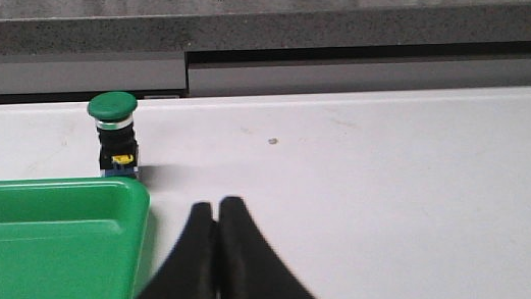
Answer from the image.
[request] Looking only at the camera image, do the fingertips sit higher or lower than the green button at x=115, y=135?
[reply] lower
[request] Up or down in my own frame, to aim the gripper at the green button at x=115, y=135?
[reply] down
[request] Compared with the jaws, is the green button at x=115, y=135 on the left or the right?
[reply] left
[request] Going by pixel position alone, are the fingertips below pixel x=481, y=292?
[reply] no
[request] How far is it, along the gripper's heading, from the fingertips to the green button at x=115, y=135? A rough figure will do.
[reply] approx. 10 inches
